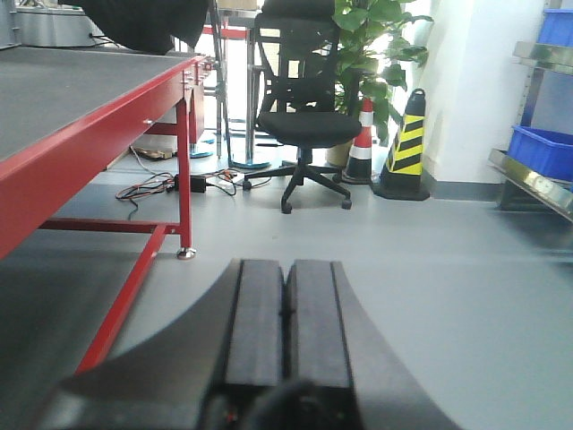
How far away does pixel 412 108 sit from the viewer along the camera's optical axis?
2.530 meters

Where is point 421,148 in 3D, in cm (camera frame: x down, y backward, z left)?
(-26.6, -260.7, -84.3)

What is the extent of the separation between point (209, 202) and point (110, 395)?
2416mm

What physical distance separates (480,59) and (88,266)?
2173 mm

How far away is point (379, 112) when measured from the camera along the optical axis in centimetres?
285.0

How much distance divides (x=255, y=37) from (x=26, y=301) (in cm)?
181.8

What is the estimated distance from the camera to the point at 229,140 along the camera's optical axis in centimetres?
275.9

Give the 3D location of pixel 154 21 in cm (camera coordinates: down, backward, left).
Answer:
(-70.7, -182.6, 51.1)

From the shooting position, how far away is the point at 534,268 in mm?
1901

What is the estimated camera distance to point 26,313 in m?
1.478

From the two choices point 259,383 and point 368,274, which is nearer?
point 259,383

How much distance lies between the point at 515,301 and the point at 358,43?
5.576 feet

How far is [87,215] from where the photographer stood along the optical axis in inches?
88.23

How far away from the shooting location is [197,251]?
1.937 metres

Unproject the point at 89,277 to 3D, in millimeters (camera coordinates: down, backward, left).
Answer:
(320, -1682, 720)

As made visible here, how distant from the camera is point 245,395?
0.074 m

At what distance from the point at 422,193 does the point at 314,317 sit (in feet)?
8.783

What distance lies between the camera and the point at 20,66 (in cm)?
130.3

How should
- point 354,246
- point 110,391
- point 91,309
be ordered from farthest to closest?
point 354,246, point 91,309, point 110,391

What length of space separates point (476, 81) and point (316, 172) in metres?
0.993

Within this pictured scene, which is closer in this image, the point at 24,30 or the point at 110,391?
the point at 110,391

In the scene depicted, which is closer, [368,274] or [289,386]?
[289,386]

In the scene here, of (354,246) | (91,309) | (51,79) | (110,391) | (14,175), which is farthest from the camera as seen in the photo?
(354,246)
